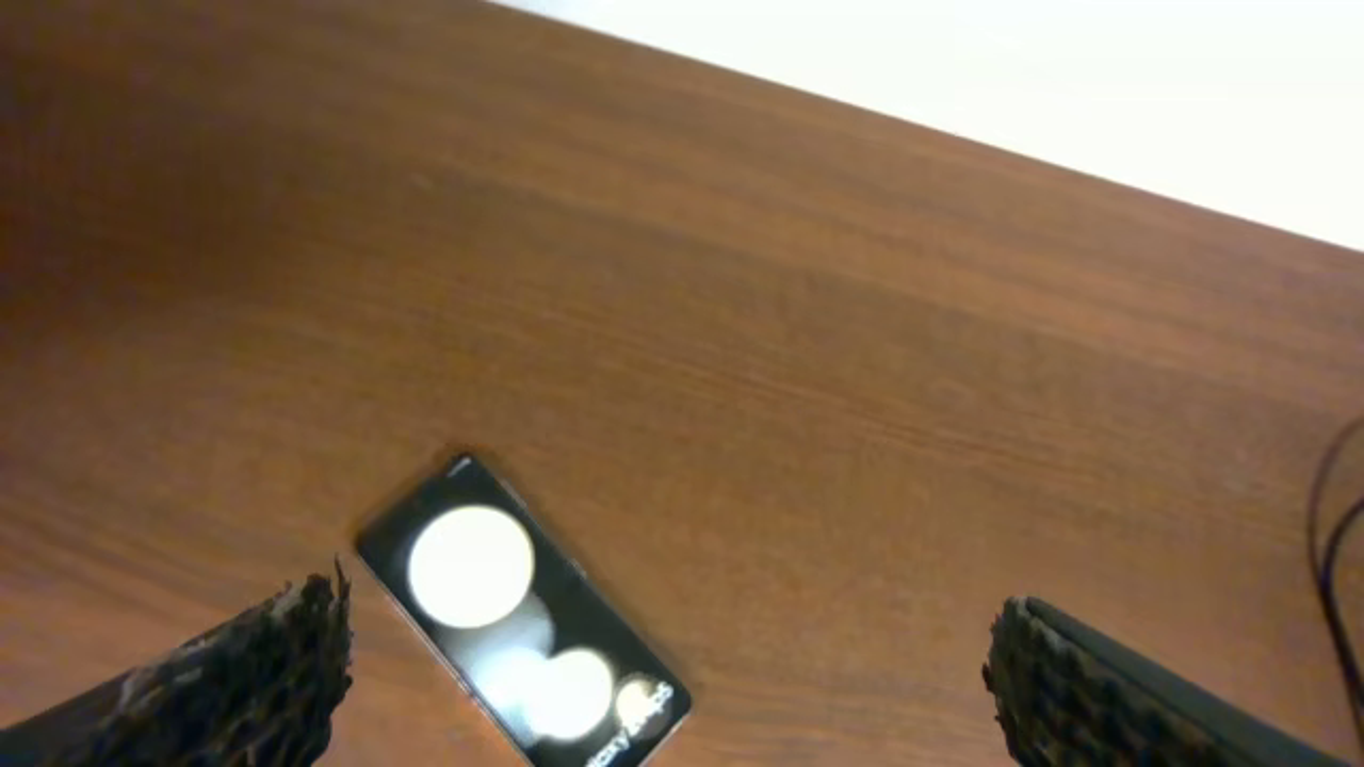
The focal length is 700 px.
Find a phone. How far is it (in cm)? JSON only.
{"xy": [546, 657], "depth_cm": 31.5}
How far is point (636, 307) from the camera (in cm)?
40.4
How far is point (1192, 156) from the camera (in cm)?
46.6
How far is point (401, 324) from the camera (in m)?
0.379
